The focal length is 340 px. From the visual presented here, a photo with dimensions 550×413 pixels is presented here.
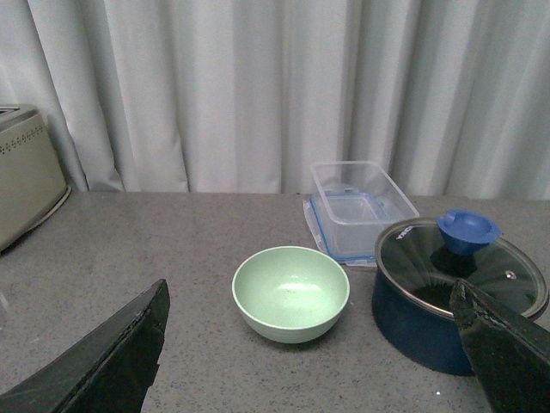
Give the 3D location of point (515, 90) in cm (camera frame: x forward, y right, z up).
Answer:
(58.3, 41.3, 20.7)

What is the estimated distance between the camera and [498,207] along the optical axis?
65.3 centimetres

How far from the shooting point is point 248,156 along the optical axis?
65.4 cm

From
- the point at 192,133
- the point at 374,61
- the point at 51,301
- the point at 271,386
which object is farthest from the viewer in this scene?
the point at 192,133

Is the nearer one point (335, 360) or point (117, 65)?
point (335, 360)

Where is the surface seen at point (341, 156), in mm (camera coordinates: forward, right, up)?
(656, 127, 105)

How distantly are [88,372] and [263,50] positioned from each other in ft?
1.901

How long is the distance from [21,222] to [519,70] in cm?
86.3

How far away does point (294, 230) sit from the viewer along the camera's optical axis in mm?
585

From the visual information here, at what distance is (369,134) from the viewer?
64.9cm

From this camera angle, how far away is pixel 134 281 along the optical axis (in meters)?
0.479

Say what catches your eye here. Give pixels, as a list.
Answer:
- clear plastic container [361,201]
- dark blue pot [447,288]

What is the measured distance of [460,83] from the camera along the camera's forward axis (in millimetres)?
584

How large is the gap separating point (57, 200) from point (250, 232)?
39.0 centimetres

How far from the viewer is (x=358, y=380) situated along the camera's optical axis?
1.145 feet

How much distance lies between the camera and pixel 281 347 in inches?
15.11

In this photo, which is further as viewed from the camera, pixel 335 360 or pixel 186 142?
pixel 186 142

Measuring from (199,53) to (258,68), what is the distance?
3.89 inches
